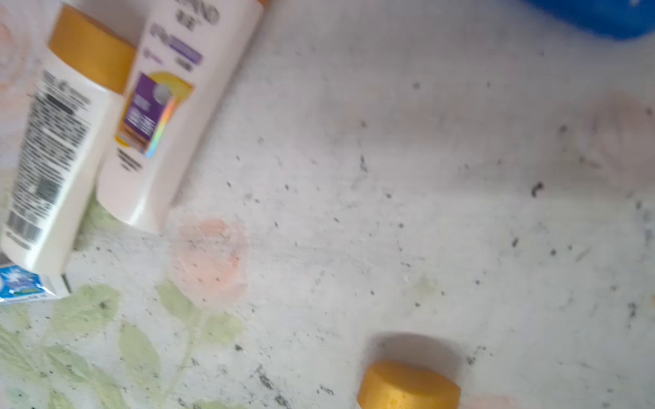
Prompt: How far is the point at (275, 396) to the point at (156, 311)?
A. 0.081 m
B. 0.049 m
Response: A

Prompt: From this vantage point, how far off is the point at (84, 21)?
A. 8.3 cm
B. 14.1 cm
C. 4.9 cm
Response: B

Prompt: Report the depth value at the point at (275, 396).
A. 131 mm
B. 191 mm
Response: B

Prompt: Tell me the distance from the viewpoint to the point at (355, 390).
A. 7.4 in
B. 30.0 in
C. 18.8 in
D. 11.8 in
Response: A

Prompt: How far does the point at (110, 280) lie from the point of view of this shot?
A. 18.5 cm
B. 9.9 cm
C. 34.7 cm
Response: A

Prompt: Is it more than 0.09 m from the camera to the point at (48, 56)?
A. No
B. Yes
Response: B

